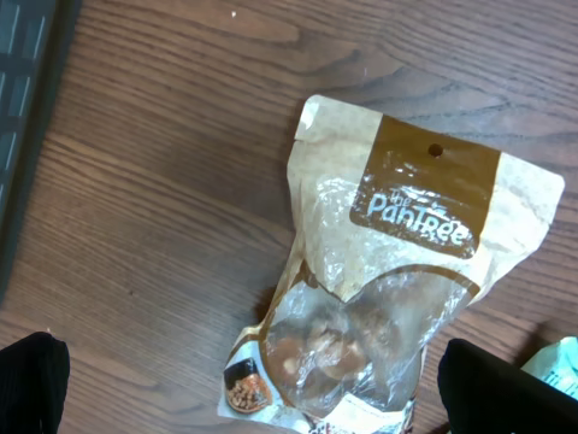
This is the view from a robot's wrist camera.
which direction should the robot hand go, and how much, to face the mint-green packet at (556, 365) straight on
=> 17.9 cm to the right, 10.4 cm down
The mint-green packet at (556, 365): still ahead of the fingertips after they advance 3.9 cm in the direction they face?
=> yes
